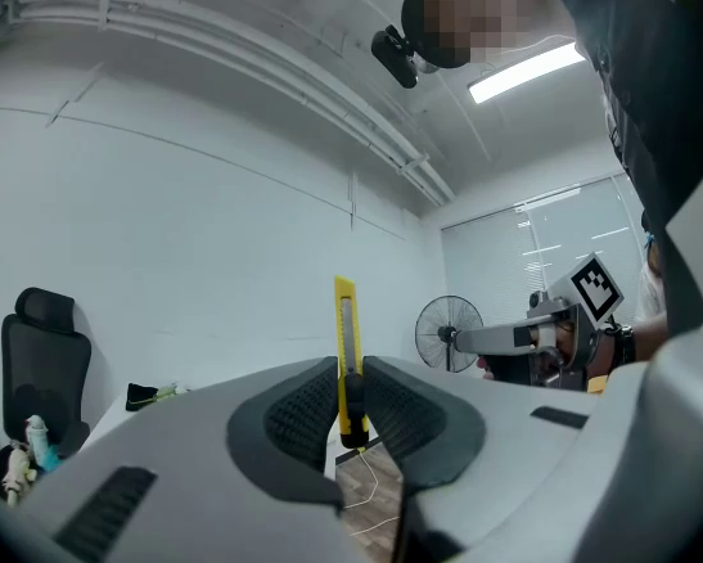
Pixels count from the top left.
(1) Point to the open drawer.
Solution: Open drawer not visible.
(2) Where in the image do you see the knife, and how far from the camera (in metres)?
Solution: (345, 347), 0.1 m
